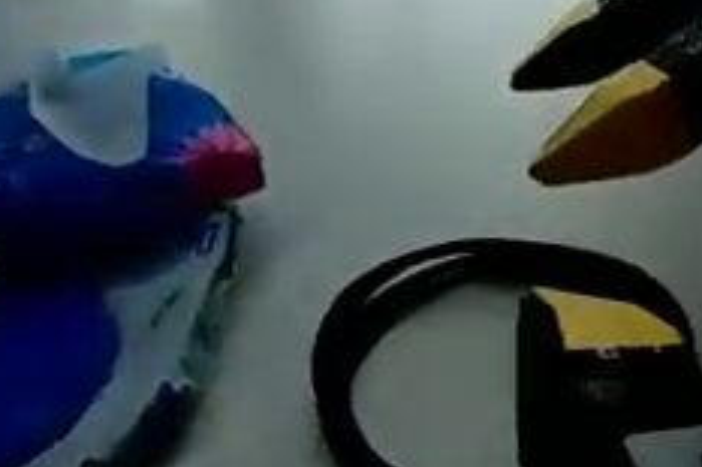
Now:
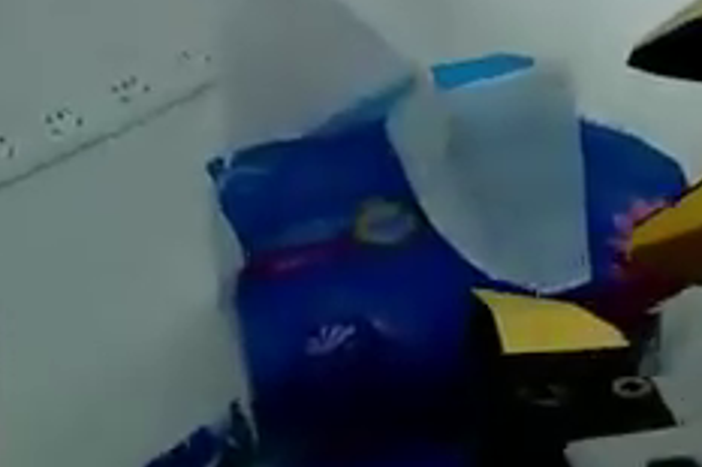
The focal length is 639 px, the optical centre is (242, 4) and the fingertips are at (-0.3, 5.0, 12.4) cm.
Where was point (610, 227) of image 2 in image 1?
[188, 132]
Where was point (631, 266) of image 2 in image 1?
[210, 154]
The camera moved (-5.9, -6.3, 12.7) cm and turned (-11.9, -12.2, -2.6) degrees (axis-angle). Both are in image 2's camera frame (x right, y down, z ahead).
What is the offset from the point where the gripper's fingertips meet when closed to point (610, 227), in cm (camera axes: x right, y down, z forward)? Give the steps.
Match in image 1: (188, 132)
Lens distortion: too large to triangulate
Depth: about 13.9 cm
Right of the camera: about 9.6 cm
Down from the camera: about 5.8 cm
Offset = (right, down, depth) - fingertips = (9.6, 5.8, 13.9) - (-0.3, 5.0, 12.4) = (9.9, 0.8, 1.5) cm
If I closed now, would that point be between the fingertips? no
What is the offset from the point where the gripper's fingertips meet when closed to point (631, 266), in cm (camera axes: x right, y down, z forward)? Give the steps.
Match in image 1: (210, 154)
Lens distortion: too large to triangulate
Depth: about 13.2 cm
Right of the camera: about 10.0 cm
Down from the camera: about 6.7 cm
Offset = (right, down, depth) - fingertips = (10.0, 6.7, 13.2) - (-0.3, 5.0, 12.4) = (10.3, 1.7, 0.8) cm
If I closed now, would that point be between the fingertips? no
